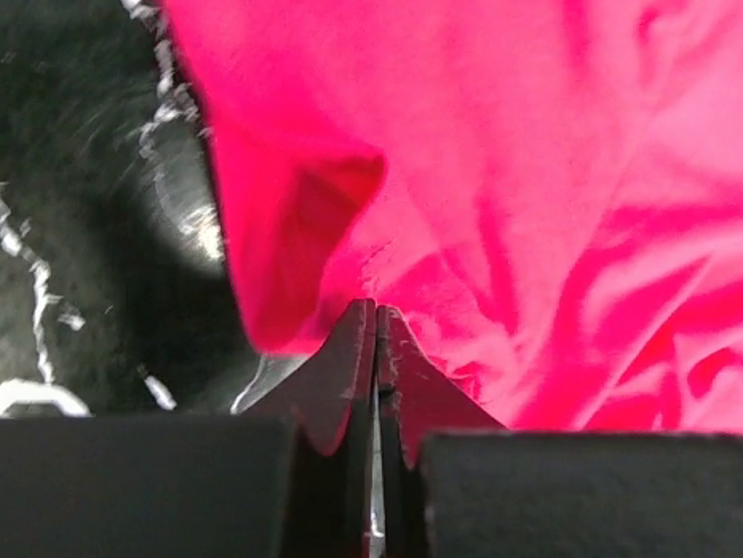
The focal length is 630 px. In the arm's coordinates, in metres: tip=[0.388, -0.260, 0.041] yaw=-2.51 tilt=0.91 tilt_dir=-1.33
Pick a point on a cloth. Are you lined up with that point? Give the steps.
Cloth: pixel (595, 143)
Spot straight below the gripper: (336, 309)
Offset right in the image ≈ 0.089 m
Offset up in the image ≈ 0.050 m
Image right, in the arm's axes = (cos(yaw), sin(yaw)) = (cos(-2.51), sin(-2.51)) = (-0.807, -0.590)
Image up, in the arm's axes = (-sin(yaw), cos(yaw)) = (0.590, -0.807)
Move = offset right × image right + offset up × image up = 0.089 × (-0.807, -0.590) + 0.050 × (0.590, -0.807) = (-0.042, -0.093) m
Goal = tip + move = (0.388, -0.260) + (-0.042, -0.093) = (0.346, -0.353) m
Length of the move = √((-0.042)² + (-0.093)²) = 0.102 m
Lined up (within 0.02 m)? 0.102 ≥ 0.02, so no
